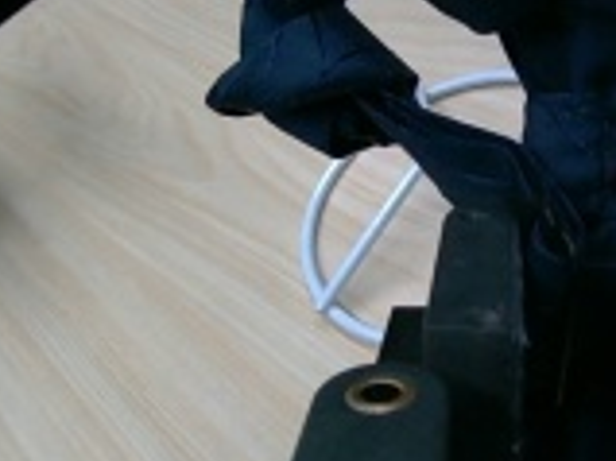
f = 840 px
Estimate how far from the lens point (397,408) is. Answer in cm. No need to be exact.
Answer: 7
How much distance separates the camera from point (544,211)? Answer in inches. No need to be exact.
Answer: 4
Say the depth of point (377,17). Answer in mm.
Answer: 432
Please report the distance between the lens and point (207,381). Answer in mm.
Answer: 334
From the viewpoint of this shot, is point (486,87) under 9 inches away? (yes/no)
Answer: No
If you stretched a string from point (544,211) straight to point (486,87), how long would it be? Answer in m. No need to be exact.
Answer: 0.28
